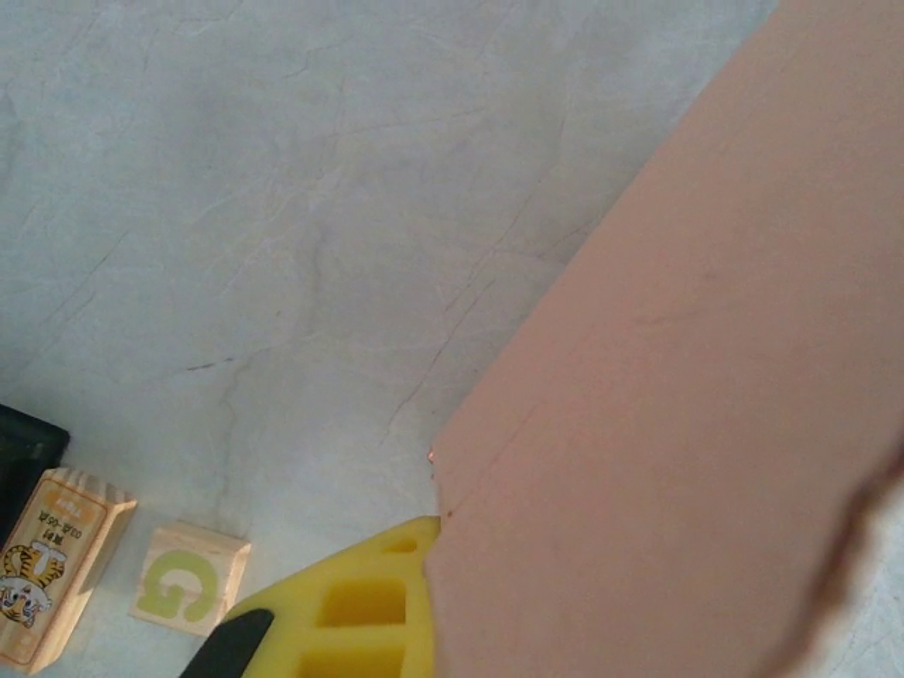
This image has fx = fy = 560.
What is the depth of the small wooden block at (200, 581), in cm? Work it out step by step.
Real size ≈ 3.1 cm
Edge pixels: (144, 565), (237, 592)
Apparent size = √((237 − 144)² + (592 − 565)²) = 97 px
Distance from the camera = focal length × real size / apparent size = 560 × 3.1 / 97 = 17.9 cm
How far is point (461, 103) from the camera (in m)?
0.217
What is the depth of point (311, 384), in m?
0.204
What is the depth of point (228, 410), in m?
0.203
